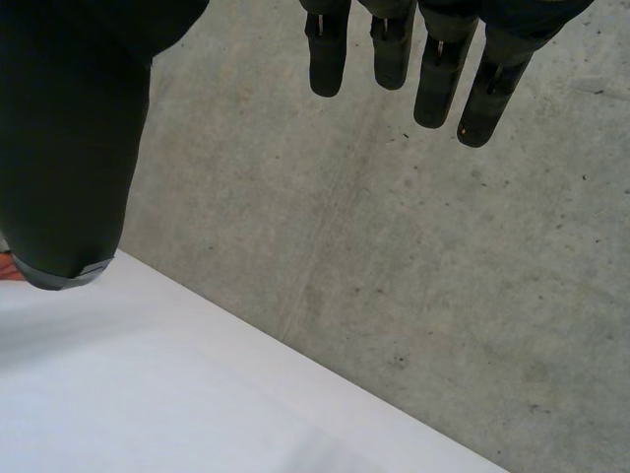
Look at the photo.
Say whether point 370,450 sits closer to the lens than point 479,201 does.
yes
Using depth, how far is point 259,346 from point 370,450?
25.4 centimeters
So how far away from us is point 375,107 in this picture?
66.6 centimeters
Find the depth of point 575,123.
55.6 centimeters
